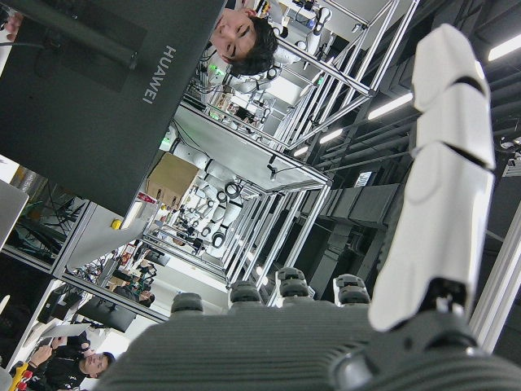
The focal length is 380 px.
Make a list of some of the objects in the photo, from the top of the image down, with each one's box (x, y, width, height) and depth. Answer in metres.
1. black computer monitor: [0, 0, 225, 216]; 0.690 m
2. silver laptop: [0, 180, 28, 70]; 0.772 m

